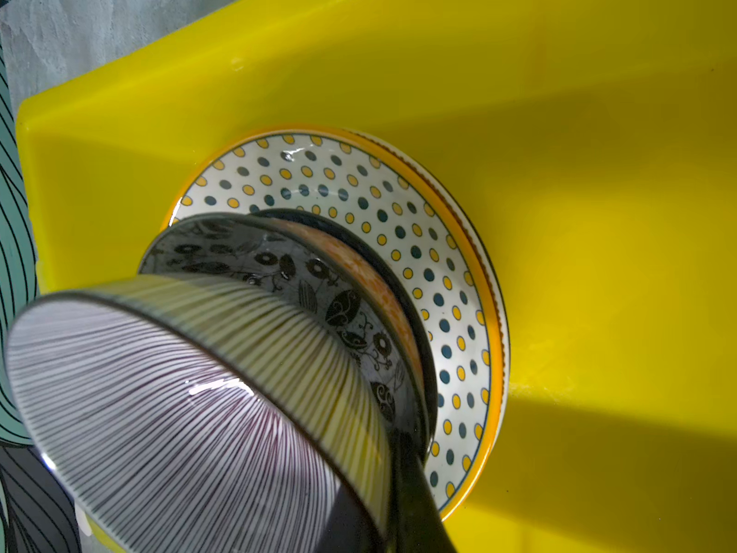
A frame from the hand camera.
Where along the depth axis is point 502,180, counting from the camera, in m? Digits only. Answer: 0.15
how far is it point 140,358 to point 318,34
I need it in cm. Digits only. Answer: 11
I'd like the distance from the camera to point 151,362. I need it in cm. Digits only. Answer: 11
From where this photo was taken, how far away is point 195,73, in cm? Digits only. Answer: 12
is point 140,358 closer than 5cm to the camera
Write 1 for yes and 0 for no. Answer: 0
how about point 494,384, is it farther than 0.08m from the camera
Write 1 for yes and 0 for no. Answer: 1
